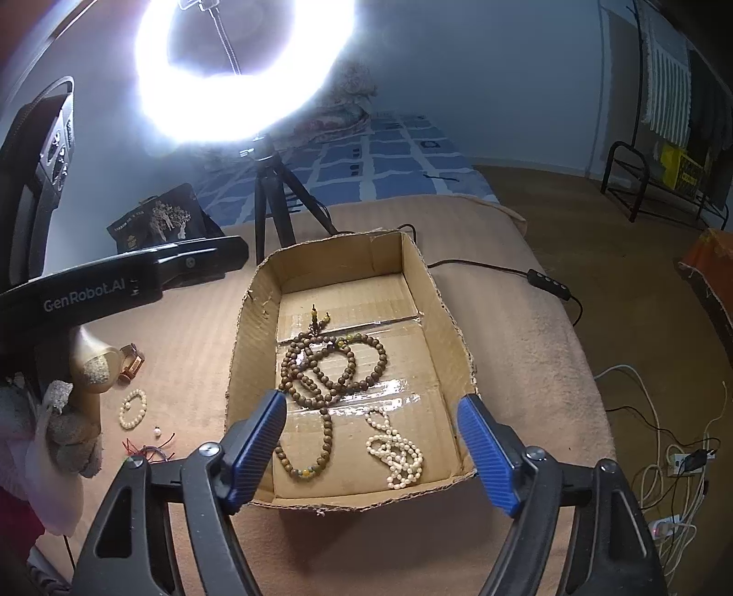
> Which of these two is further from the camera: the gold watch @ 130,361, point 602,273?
Point 602,273
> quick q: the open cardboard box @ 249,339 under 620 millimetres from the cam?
Yes
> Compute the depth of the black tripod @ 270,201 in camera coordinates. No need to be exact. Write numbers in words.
Three hundred three millimetres
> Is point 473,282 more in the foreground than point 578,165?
Yes
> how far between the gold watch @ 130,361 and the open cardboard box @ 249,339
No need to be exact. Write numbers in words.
Two hundred sixty-seven millimetres
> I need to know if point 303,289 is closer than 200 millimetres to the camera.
No
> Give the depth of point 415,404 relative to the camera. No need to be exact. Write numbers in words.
Two hundred thirty-four millimetres
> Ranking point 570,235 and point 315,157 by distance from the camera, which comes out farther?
Point 570,235
